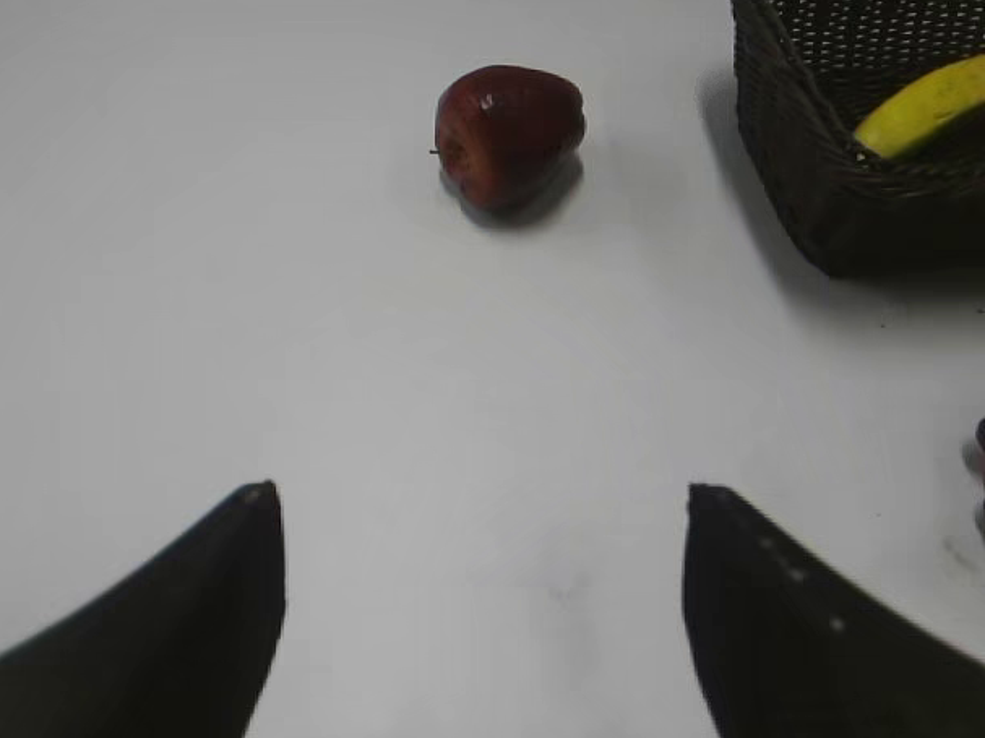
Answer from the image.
how far left or right do the fingers have to go to be in line with the banana at (924, 109)
In m, please. No need to be exact.
right: 0.24 m
For the tool to point directly at the banana at (924, 109), does it move up or down in the camera picture?
up
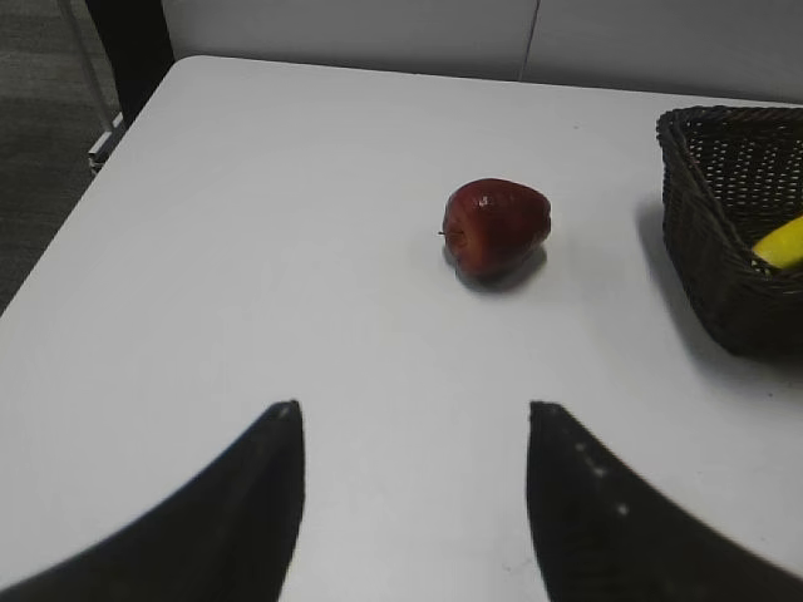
how far left or right do the fingers have to go to be in line with the basket at (728, 226)
In m, please. No need to be exact.
right: 0.20 m
